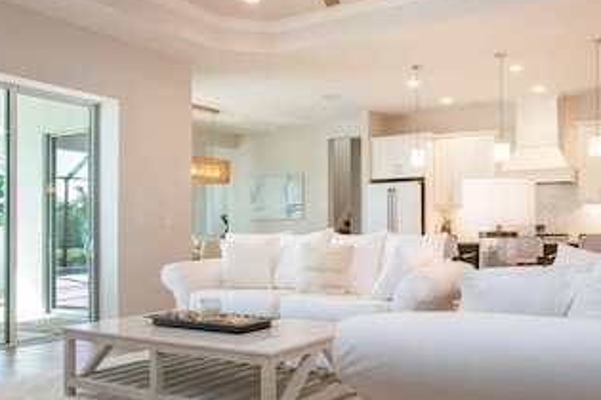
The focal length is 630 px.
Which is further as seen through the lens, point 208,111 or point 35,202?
point 208,111

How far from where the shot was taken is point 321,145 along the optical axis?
34.6 feet

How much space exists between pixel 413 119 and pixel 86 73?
5.71 metres

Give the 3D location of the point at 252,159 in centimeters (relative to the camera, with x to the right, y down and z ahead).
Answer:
(-87, -75, 1150)

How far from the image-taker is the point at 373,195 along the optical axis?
940cm

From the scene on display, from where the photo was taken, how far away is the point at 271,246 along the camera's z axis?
533cm

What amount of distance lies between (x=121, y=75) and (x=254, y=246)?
2.13 meters

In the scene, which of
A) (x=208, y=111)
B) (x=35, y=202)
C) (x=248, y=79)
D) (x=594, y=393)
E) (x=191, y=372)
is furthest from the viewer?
(x=208, y=111)

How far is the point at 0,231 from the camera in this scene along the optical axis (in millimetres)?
5196

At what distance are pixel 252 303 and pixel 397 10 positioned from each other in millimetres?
2852

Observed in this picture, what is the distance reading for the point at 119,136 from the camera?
590 cm

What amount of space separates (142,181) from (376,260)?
258cm

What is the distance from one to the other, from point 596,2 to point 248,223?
753 cm

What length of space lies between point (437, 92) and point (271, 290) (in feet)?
14.2

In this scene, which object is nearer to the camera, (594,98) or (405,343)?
(405,343)

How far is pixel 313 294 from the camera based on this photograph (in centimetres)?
463

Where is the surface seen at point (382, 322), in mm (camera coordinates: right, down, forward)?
(224, 334, 1711)

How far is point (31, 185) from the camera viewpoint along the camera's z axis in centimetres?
559

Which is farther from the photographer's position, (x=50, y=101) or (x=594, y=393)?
(x=50, y=101)

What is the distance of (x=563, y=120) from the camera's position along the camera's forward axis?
27.1 feet

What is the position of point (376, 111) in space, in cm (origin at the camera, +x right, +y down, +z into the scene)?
(117, -136, 959)

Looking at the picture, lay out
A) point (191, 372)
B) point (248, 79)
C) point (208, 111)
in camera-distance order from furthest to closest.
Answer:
point (208, 111)
point (248, 79)
point (191, 372)

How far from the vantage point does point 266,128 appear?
36.2 ft
